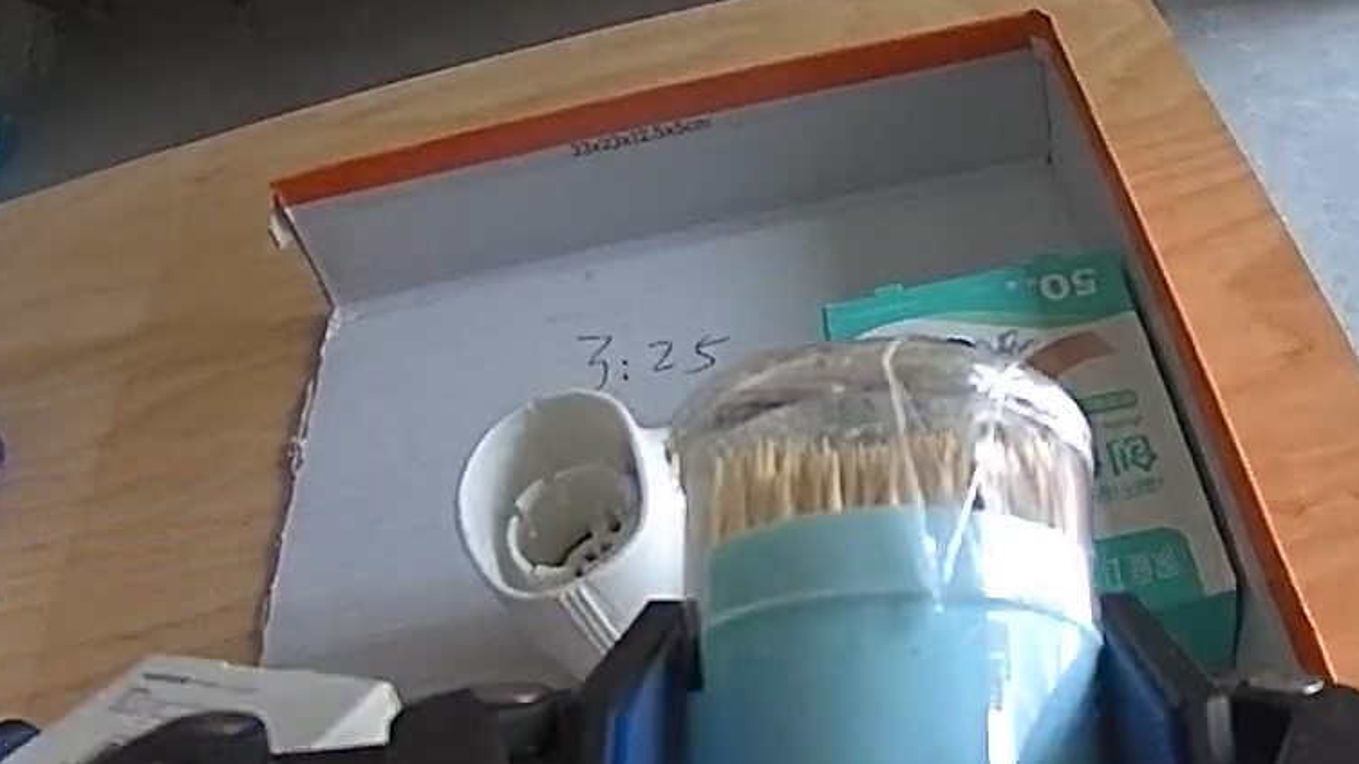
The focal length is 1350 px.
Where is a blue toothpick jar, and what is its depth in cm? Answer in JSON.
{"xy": [895, 669], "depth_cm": 10.9}
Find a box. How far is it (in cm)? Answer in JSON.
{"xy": [1148, 470], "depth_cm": 25.1}
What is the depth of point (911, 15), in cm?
44.7
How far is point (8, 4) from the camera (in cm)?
134.6
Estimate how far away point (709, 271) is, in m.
0.359
